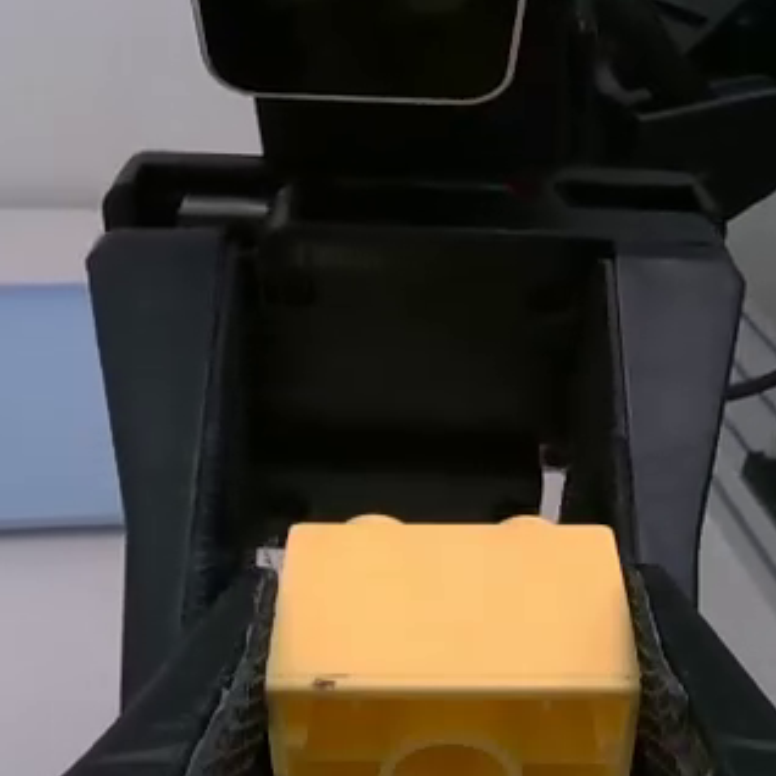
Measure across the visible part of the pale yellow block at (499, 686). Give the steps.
Actual size ≈ 3.0 cm
Endpoints: (267, 686), (635, 686)
Apparent size = 635 - 267 = 368 px
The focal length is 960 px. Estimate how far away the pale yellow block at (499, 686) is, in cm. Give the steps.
Depth = focal length * actual size / apparent size = 960 * 3.0 / 368 = 7.8 cm
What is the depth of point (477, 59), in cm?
12.1
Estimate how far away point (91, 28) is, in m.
0.82
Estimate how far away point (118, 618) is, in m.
0.47
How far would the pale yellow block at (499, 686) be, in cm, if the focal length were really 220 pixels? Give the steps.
Depth = focal length * actual size / apparent size = 220 * 3.0 / 368 = 1.8 cm
